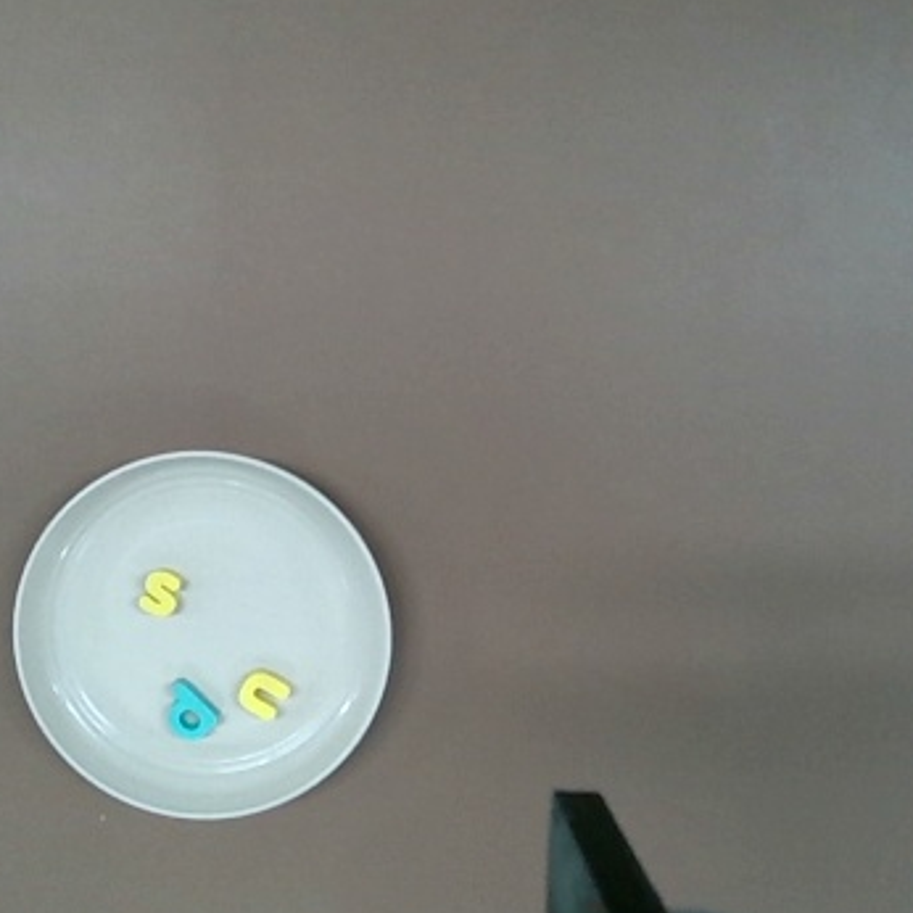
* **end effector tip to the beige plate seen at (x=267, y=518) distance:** 37.8 cm
